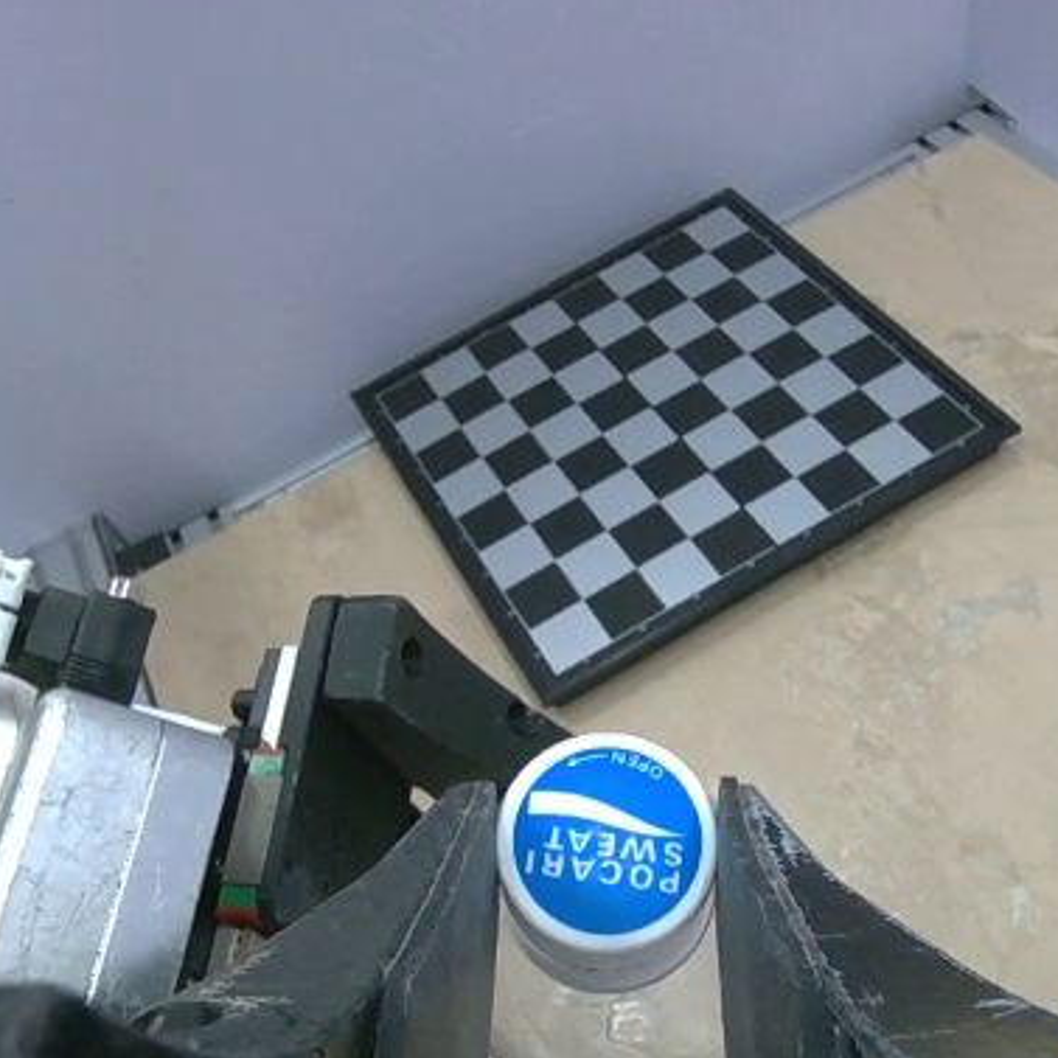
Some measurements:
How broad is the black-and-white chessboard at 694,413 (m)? 0.313 m
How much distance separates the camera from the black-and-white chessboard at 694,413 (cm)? 68.5 cm
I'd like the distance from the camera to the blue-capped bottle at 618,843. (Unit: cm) 13.2 cm
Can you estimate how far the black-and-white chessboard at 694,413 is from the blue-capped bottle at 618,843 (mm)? 584 mm
